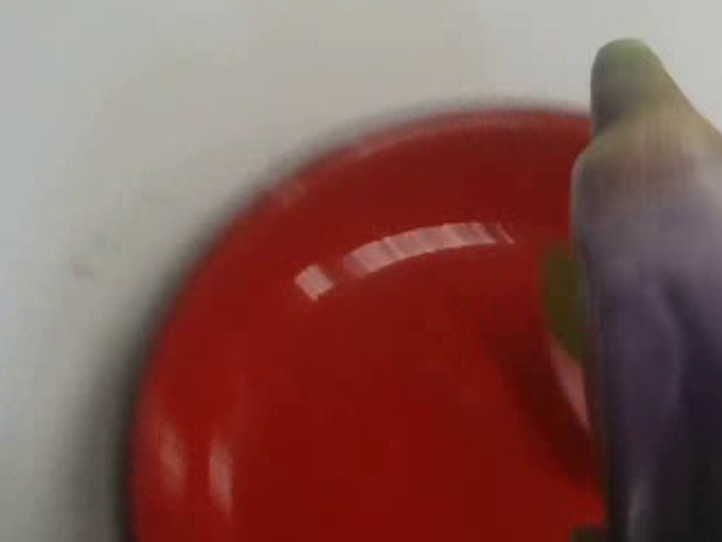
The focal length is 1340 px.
| 3D distance between the point at (464, 121) and the point at (564, 282) | 6.2 centimetres. |
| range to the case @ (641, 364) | Not found. |
| the point at (415, 460) observed depth | 41.1 centimetres. |
| red plate pixel | (353, 500) |
